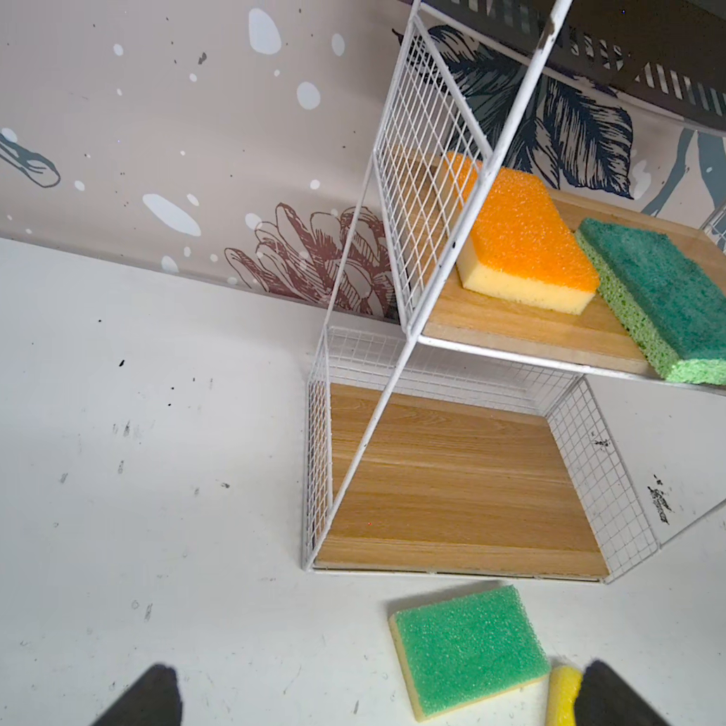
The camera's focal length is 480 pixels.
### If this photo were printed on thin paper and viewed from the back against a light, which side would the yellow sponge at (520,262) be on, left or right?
Left

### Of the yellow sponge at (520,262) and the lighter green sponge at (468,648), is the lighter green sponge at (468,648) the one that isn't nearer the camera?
Yes

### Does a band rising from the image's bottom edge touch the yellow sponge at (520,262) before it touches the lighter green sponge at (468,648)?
No

